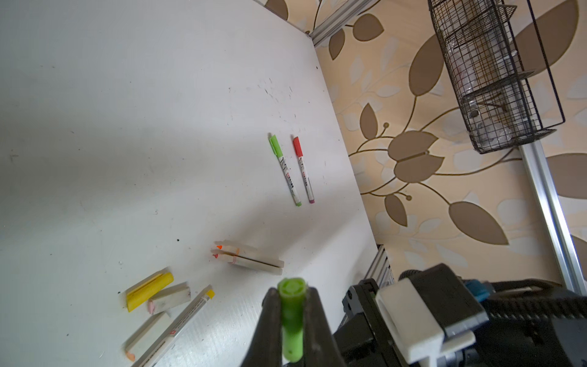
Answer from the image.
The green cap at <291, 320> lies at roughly 0.088 meters from the camera.
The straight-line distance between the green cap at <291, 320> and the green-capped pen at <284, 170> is 0.330 meters.
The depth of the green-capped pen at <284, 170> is 0.408 meters.
